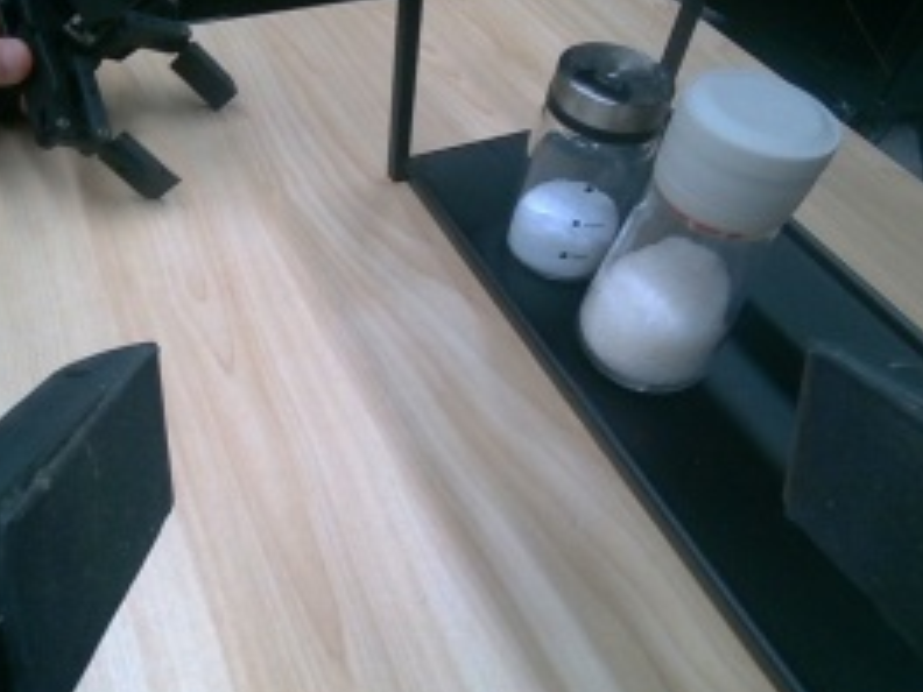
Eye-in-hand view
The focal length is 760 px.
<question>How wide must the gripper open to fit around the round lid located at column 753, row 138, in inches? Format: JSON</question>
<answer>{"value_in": 2.1}</answer>
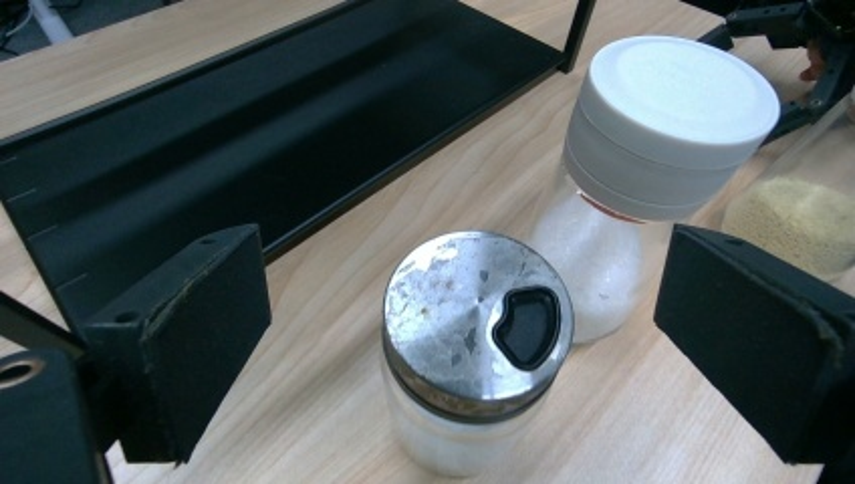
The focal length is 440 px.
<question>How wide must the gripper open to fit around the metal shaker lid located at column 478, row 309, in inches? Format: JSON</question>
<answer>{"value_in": 1.9}</answer>
